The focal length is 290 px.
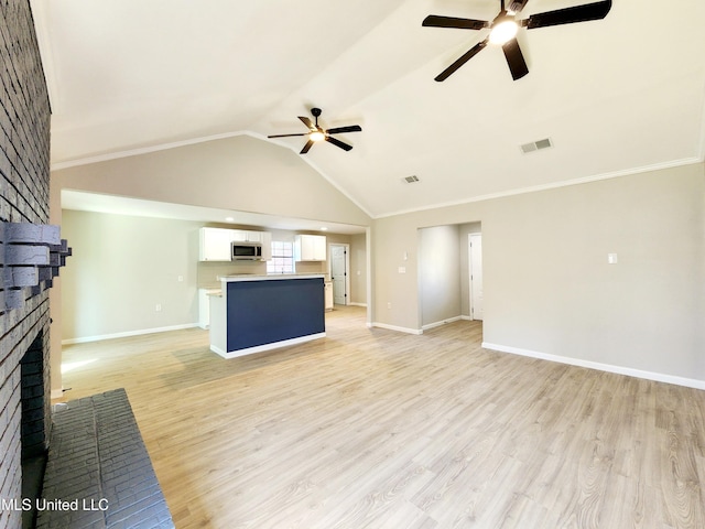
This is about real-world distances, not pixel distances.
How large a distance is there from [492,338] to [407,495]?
3.48m

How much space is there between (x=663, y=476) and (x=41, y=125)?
427 centimetres

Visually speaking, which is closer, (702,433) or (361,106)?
(702,433)

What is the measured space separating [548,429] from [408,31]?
3.51 metres

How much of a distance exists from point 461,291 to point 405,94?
504 centimetres

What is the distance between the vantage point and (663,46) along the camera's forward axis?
2.30m

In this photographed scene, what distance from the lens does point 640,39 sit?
90.0 inches

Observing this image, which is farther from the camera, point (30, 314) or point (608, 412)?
point (608, 412)

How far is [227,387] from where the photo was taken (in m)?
3.29

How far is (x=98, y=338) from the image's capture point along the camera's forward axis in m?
5.38

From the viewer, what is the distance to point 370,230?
6.50 metres

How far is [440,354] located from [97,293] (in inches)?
243

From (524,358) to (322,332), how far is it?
329cm

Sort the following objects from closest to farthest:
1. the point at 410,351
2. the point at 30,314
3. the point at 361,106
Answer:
the point at 30,314, the point at 361,106, the point at 410,351

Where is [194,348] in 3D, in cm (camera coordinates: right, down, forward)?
(-261, 139, 479)

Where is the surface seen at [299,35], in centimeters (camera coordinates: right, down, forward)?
(-38, -161, 204)

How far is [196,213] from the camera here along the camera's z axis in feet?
17.8

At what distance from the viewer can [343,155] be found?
4.80m

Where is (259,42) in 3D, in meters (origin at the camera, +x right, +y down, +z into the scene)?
(-0.62, -1.48, 1.94)

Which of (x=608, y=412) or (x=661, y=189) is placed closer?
(x=608, y=412)

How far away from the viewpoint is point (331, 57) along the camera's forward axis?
254 cm

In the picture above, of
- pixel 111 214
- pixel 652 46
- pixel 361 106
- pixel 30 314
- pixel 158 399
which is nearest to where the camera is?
pixel 30 314

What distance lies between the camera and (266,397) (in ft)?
10.00
